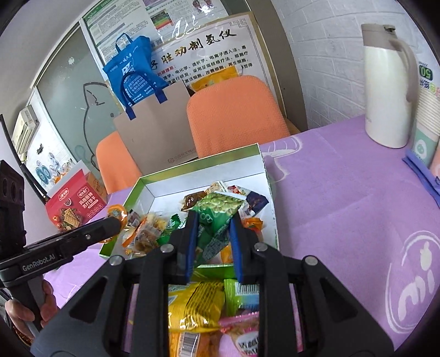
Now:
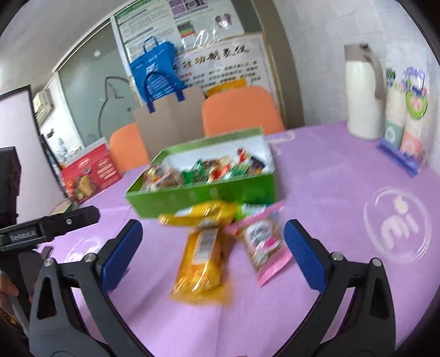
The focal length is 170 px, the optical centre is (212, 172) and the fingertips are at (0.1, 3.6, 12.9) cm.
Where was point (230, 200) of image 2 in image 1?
[219, 279]
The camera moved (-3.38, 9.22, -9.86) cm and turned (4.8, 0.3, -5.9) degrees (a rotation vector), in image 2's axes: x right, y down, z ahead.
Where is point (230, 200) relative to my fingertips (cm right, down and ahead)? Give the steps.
Match in image 1: (219, 279)
Lens distortion: too large to triangulate
Depth ≈ 26.0 cm
Right of the camera = (x − centre x) × depth / focal length = (230 − 212) × 26.0 / 170 = 2.8 cm
Down from the camera = (y − centre y) × depth / focal length = (200 − 172) × 26.0 / 170 = 4.3 cm
Offset = (right, down, depth) − fingertips = (2.8, 4.3, 26.0) − (0.1, 3.6, 12.9) = (2.7, 0.7, 13.1) cm
Between the fingers? no
